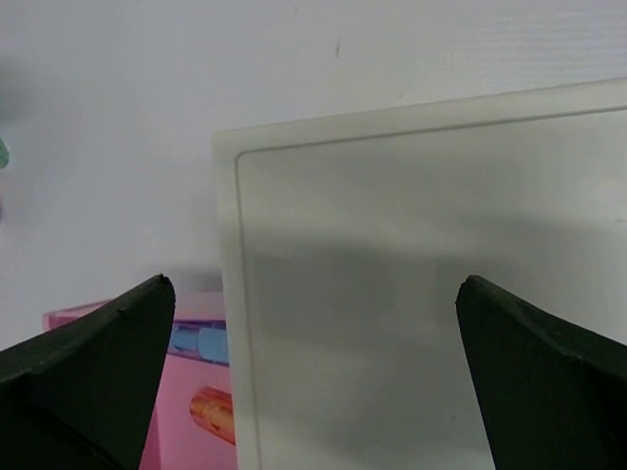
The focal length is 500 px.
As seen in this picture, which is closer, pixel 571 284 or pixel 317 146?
pixel 571 284

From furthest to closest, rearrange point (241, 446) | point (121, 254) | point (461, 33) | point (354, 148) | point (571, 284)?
point (121, 254), point (461, 33), point (241, 446), point (354, 148), point (571, 284)

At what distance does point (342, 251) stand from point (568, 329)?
10.0 centimetres

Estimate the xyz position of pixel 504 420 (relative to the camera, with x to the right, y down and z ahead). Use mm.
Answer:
(44, 42, 113)

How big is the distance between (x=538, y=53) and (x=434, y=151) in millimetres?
178

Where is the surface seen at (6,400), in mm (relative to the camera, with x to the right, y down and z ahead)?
(-43, 23, 71)

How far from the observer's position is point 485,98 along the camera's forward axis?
0.546 feet

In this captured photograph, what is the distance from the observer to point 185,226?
1.307 ft

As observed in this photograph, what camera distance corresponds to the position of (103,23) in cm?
41.2

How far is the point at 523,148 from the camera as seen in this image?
0.540ft

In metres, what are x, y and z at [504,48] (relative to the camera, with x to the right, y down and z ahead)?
(0.121, -0.119, 0.306)

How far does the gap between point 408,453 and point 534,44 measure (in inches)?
9.90

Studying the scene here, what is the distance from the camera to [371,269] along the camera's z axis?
0.613 ft

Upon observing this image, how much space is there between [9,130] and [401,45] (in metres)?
0.367

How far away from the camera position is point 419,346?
18.3cm

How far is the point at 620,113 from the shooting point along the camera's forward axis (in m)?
0.153

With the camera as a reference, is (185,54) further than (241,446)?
Yes

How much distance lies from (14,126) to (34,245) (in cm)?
11.2

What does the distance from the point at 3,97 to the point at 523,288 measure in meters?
0.485

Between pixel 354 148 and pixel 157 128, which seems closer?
pixel 354 148

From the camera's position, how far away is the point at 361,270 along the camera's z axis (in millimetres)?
188

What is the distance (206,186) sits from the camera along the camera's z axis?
38.9 cm

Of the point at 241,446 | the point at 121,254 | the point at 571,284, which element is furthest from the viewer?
the point at 121,254
